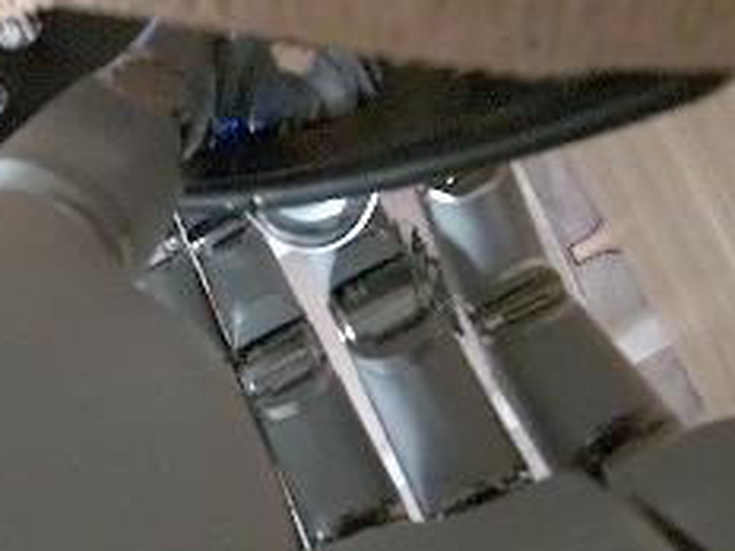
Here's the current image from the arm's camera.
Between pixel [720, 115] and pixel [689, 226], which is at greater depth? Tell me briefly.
Pixel [689, 226], by depth.

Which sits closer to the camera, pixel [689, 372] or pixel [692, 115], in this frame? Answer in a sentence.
That would be pixel [692, 115].

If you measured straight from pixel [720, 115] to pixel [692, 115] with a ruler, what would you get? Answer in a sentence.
My estimate is 0.9 in.

